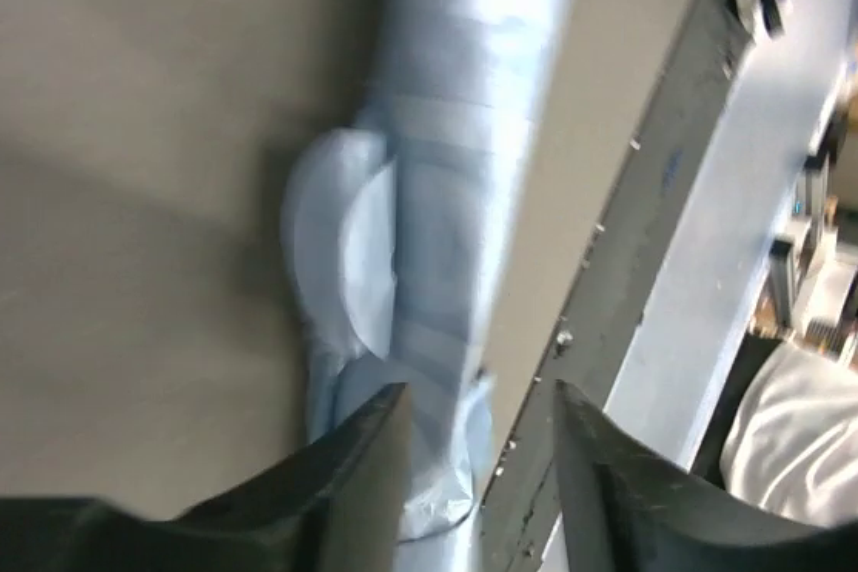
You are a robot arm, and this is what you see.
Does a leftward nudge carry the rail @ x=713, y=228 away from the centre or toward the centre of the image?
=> Toward the centre.
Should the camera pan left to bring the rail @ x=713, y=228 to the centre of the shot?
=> No.
